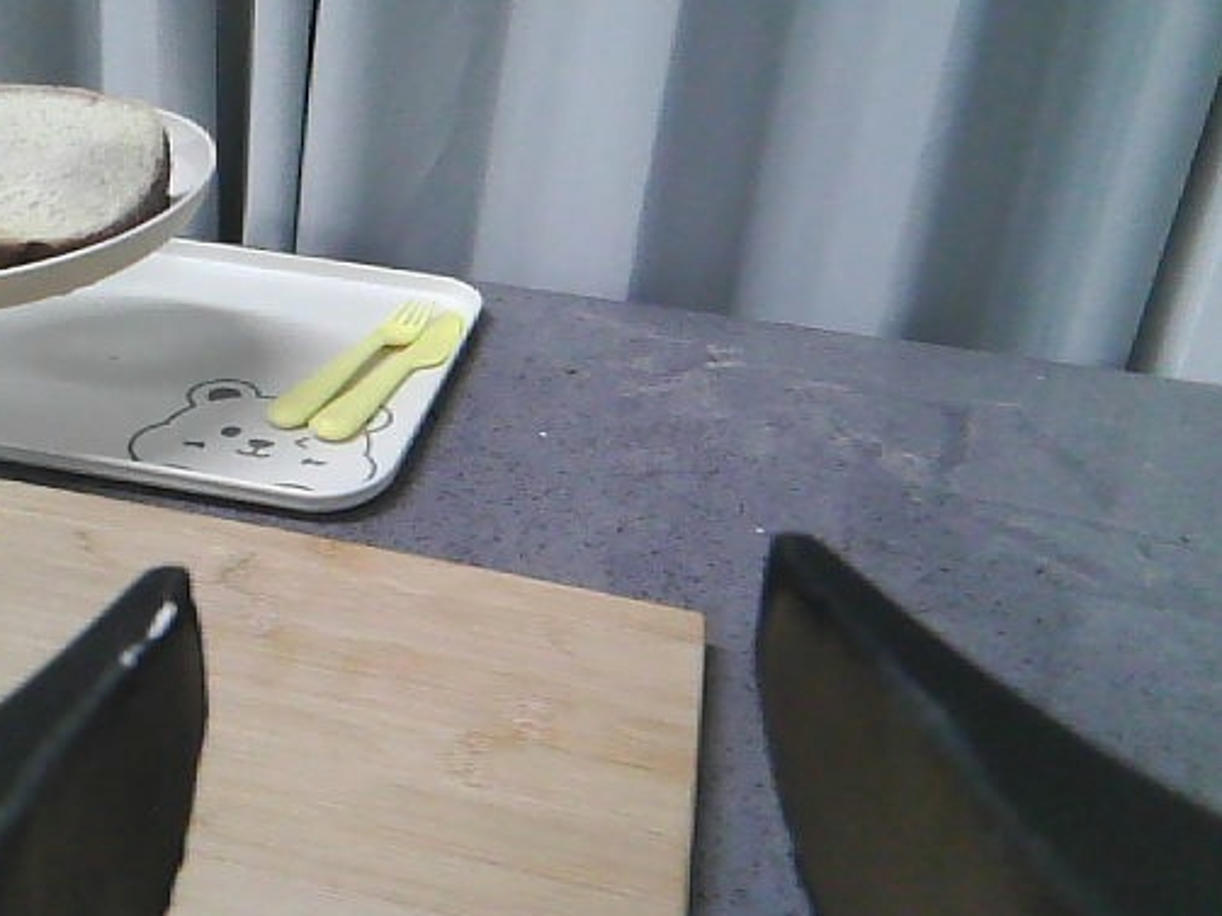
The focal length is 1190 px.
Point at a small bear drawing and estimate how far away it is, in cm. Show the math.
Location: (217, 436)
Edges: (168, 417), (369, 453)
Span in the image = sqrt((369 - 168)**2 + (453 - 417)**2) = 204 px
Actual span ~ 10.0 cm
Depth = focal length * actual span / span in the image = 1190 * 10.0 / 204 = 58.3 cm
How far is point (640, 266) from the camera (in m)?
0.76
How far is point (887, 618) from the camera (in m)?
0.10
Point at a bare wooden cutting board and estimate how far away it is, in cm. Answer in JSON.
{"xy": [443, 742], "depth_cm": 37.0}
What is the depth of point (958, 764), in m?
0.07
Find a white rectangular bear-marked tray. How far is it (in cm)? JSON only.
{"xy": [137, 377], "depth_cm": 61.0}
